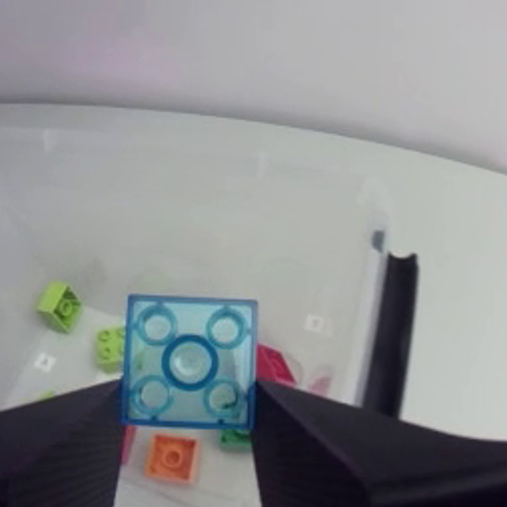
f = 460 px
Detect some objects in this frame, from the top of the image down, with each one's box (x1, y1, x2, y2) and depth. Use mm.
lime green toy brick: [38, 281, 82, 333]; 379 mm
lime green toy brick: [96, 325, 126, 371]; 356 mm
red toy brick: [255, 343, 297, 387]; 313 mm
orange toy brick: [144, 433, 200, 483]; 298 mm

